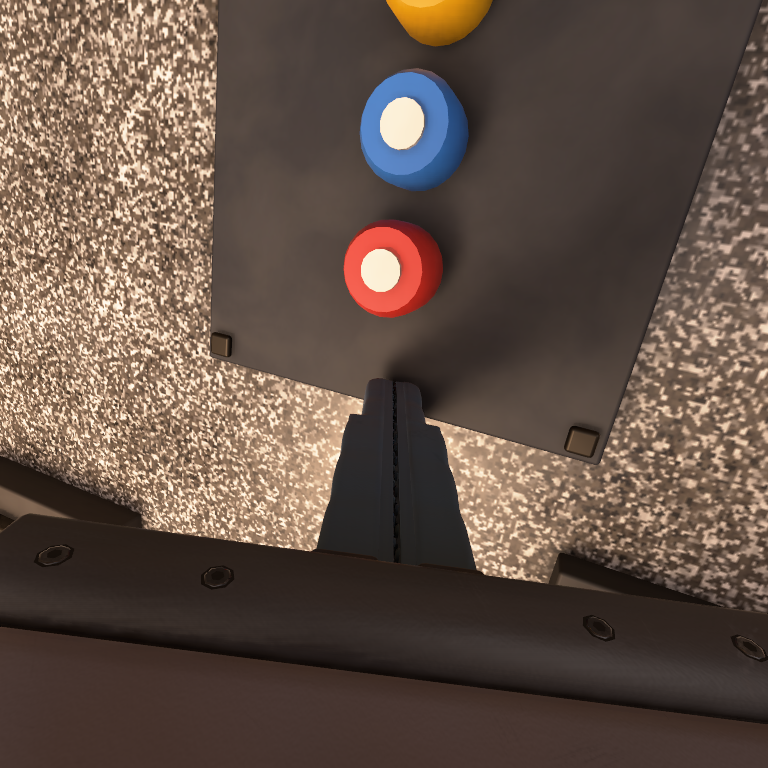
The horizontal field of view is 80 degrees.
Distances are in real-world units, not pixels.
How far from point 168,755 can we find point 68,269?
1.085 ft

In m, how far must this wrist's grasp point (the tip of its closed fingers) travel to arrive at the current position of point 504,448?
0.07

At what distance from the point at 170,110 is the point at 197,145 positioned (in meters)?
0.02

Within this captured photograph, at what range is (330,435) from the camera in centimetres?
26.0

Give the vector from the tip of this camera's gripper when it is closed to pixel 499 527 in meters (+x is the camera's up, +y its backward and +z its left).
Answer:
(-0.066, -0.032, -0.058)

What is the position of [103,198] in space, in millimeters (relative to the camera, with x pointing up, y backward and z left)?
(111, -271, 168)

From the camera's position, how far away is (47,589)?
61 millimetres

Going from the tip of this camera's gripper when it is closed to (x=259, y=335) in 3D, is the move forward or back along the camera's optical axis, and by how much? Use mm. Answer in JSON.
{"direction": "forward", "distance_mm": 22}

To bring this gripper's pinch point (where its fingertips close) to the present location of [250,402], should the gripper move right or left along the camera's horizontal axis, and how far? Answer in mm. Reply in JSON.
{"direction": "left", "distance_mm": 84}

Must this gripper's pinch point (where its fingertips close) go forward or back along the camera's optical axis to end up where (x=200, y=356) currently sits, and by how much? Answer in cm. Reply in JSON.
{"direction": "forward", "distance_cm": 6.9}

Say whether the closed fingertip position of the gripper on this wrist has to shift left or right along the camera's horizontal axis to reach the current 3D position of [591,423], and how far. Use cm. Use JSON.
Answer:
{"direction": "right", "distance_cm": 8.3}

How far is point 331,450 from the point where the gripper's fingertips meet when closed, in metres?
0.07

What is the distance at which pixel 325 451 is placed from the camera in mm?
265

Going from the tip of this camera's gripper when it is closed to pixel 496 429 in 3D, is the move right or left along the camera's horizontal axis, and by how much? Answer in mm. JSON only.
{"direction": "right", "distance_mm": 47}

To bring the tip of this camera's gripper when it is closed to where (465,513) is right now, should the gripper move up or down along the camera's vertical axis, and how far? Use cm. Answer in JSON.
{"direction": "down", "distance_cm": 6.0}

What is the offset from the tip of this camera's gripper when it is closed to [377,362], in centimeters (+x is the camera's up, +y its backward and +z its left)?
(2.0, -0.4, 0.6)

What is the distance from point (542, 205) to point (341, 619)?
0.530 feet

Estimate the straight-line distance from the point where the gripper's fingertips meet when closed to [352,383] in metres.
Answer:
0.02

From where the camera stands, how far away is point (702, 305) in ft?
0.60

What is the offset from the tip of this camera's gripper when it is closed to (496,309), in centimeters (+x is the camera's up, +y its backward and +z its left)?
(4.0, 2.1, -4.4)
